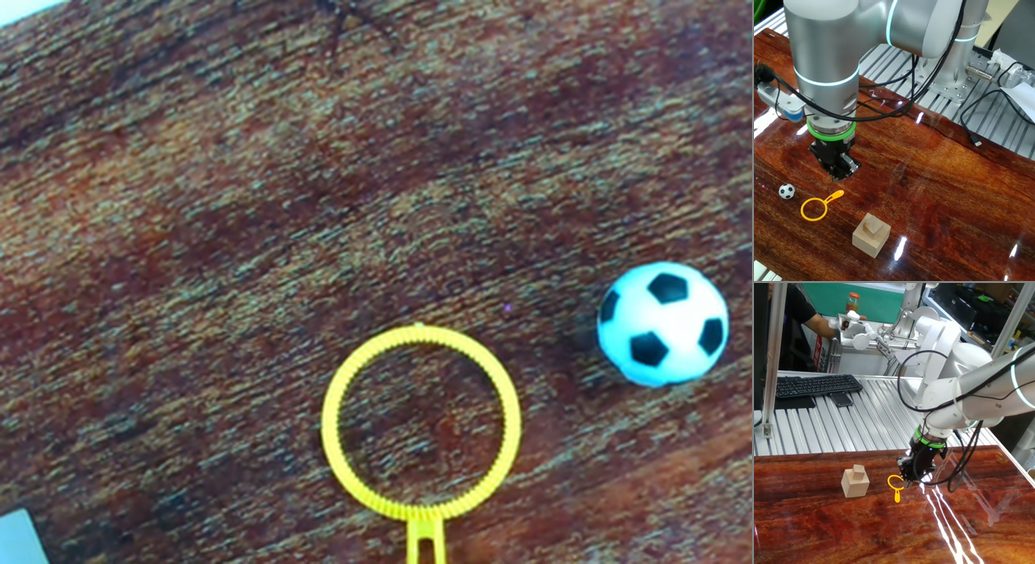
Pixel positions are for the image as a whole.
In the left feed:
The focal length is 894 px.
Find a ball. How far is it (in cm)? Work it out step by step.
Location: (663, 324)
Opposite edges: (596, 324), (729, 324)
Size in pixels = 729 - 596 = 133 px
Real size ≈ 3.4 cm
Depth = focal length · real size / size in pixels = 894 · 3.4 / 133 = 22.9 cm
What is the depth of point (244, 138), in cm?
26.1
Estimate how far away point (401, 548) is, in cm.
26.7
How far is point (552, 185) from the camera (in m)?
0.263
